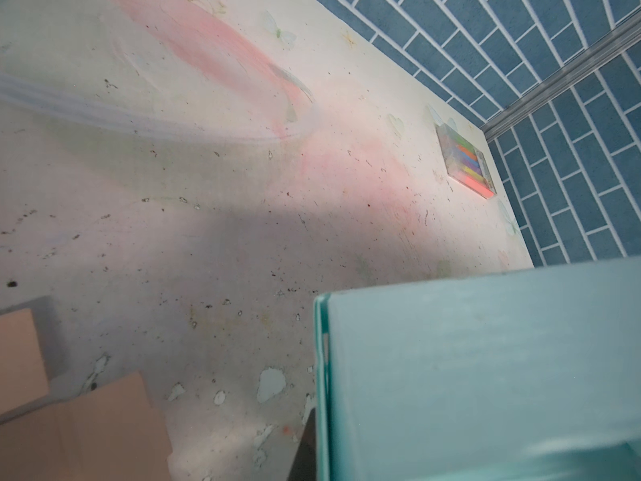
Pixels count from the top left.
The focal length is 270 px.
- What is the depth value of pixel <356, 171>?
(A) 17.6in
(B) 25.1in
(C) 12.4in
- C
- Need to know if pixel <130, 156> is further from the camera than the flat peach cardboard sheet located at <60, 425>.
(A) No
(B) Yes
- B
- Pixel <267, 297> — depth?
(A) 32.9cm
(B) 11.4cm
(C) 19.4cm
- C
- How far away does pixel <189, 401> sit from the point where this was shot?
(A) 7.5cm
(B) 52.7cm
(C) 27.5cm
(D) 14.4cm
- D
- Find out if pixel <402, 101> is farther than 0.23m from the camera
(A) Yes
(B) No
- A
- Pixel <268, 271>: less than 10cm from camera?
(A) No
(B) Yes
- A
